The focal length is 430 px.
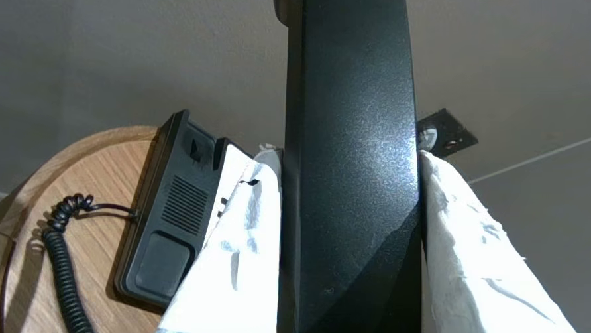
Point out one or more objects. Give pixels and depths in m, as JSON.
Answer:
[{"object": "black phone handset", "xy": [348, 173], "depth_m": 0.100}]

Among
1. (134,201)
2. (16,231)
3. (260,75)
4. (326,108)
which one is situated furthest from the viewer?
(260,75)

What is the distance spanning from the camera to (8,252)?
1.136ft

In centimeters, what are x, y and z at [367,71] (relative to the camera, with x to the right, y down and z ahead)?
(1.9, -2.4, 11.0)

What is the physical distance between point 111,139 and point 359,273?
0.43 metres

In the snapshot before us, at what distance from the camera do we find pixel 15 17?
457 mm

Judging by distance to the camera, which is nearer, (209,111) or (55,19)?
(55,19)

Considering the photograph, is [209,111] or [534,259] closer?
[209,111]

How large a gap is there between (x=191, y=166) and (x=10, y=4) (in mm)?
237

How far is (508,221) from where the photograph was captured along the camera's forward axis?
962 millimetres

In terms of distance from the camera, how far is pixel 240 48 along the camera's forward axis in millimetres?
537

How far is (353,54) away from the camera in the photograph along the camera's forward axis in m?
0.11

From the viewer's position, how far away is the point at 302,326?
8.8 centimetres

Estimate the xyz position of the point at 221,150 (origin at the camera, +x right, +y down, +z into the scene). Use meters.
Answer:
(-0.085, -0.019, 0.507)

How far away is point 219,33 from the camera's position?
0.51 metres

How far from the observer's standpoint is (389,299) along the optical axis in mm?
91

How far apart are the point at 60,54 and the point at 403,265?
1.750ft

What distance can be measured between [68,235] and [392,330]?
0.38 meters
